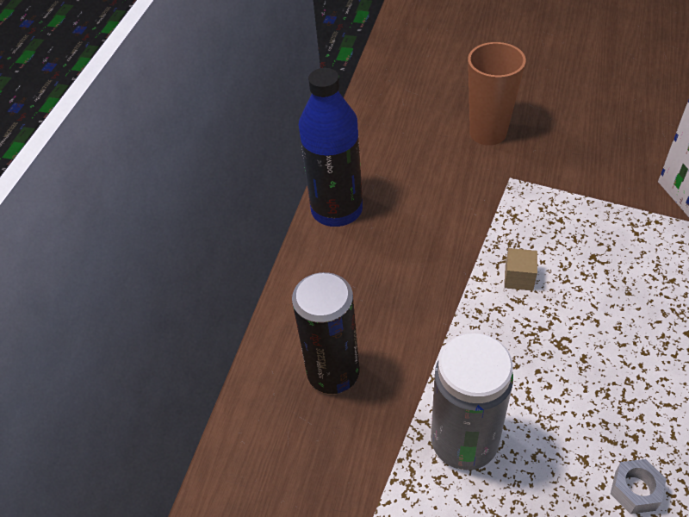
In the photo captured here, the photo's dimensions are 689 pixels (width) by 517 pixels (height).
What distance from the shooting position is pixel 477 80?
86.5 centimetres

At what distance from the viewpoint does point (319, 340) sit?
2.148 ft

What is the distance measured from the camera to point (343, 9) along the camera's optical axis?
2425 mm

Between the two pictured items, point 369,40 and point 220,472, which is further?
point 369,40

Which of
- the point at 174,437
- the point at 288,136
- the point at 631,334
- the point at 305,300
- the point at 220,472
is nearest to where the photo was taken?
the point at 305,300

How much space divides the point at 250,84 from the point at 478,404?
2.679 feet

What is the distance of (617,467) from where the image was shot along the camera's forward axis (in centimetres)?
65.5

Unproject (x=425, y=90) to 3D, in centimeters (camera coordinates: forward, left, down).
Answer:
(101.6, -11.1, -22.8)

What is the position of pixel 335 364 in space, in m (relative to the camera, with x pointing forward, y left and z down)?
(0.686, 0.008, 0.097)

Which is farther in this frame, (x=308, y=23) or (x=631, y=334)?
(x=308, y=23)

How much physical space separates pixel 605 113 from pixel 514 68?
0.515 ft

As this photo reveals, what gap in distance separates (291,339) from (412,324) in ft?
0.42

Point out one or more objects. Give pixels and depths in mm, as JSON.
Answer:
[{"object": "cup", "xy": [493, 90], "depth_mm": 864}, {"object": "cube", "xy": [520, 269], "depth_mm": 774}]

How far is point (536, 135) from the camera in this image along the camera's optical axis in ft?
3.11

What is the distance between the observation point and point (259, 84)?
128.3cm

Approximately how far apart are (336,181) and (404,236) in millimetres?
106

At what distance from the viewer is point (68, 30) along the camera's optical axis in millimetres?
2448

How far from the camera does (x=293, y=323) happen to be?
0.79 m
